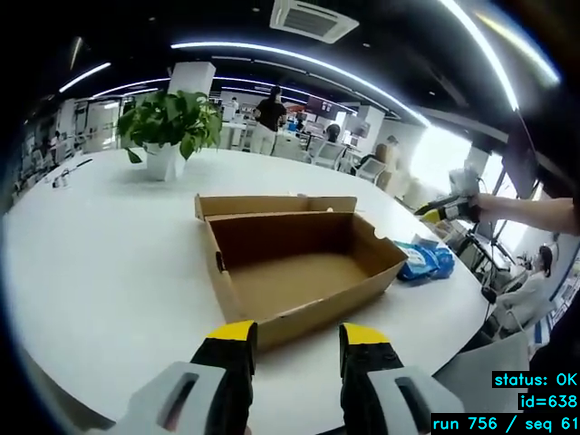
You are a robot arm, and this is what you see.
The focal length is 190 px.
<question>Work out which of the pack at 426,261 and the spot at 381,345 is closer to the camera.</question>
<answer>spot at 381,345</answer>
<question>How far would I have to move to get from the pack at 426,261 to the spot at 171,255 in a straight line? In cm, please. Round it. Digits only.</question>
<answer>57</answer>
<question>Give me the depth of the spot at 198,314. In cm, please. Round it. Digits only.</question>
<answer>21</answer>
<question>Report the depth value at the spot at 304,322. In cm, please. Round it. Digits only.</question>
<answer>20</answer>
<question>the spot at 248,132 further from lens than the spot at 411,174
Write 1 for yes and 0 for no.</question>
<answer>0</answer>
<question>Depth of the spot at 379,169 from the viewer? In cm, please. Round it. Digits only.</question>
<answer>276</answer>
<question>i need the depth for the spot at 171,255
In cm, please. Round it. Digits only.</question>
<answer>27</answer>
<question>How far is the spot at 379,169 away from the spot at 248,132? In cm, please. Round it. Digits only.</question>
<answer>216</answer>
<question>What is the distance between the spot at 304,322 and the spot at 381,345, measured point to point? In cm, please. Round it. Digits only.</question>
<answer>13</answer>
